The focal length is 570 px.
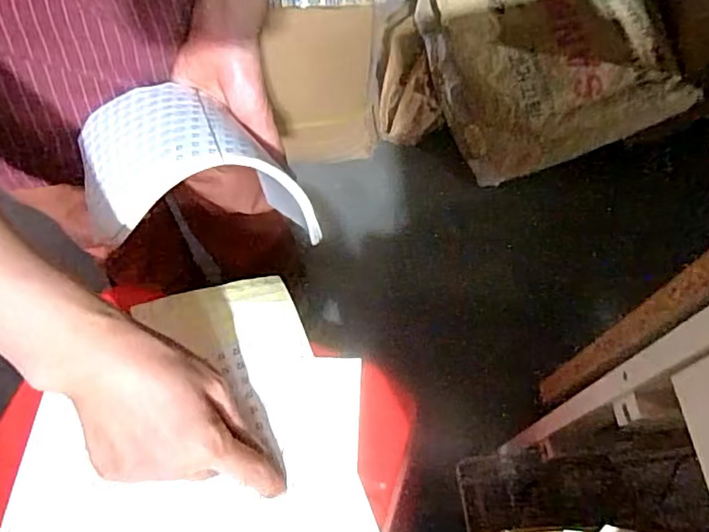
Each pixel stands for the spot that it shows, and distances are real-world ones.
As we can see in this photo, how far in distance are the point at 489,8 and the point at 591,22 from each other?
0.189 m

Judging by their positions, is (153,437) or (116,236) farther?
(116,236)

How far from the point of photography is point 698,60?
1.031 metres

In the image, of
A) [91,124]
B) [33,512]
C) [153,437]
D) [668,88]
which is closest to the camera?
[153,437]

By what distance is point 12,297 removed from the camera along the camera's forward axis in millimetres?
295

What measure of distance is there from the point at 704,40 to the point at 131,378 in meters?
1.129

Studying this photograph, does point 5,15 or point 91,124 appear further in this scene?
point 91,124

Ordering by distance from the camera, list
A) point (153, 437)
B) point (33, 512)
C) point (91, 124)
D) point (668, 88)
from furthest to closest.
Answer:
point (668, 88)
point (91, 124)
point (33, 512)
point (153, 437)

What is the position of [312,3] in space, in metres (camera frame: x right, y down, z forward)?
(-0.051, -0.314, 0.686)

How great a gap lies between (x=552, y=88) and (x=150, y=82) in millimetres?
782

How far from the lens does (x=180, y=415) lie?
0.324m

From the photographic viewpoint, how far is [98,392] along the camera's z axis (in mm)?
318

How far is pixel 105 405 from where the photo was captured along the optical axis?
319 mm

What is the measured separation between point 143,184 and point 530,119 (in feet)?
2.653

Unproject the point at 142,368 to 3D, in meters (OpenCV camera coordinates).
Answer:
(-0.119, 0.058, 0.322)

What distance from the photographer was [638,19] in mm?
1053

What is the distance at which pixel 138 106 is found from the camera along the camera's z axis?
1.521 feet

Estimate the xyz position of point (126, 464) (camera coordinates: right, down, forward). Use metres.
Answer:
(-0.129, 0.112, 0.325)

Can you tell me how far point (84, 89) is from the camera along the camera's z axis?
1.566ft

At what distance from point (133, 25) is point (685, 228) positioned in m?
0.973

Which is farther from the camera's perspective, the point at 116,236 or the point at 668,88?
the point at 668,88

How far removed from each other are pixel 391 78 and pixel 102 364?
86.9cm

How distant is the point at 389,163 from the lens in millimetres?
1131
